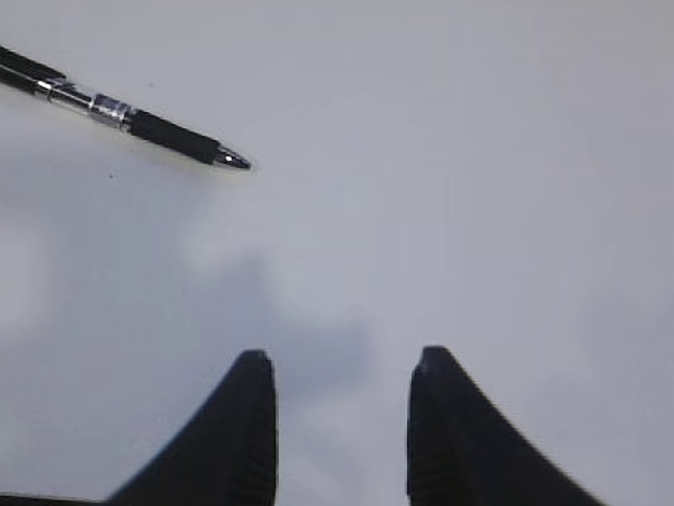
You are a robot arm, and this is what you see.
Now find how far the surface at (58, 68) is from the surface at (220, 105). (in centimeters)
7.3 centimeters.
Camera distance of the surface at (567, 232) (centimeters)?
34.6 centimeters.
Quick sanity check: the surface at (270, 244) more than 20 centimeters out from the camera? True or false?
True.
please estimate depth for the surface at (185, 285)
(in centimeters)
31.0 centimeters.
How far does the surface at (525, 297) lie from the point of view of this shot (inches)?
13.2 inches.
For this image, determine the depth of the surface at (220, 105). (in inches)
13.1 inches.
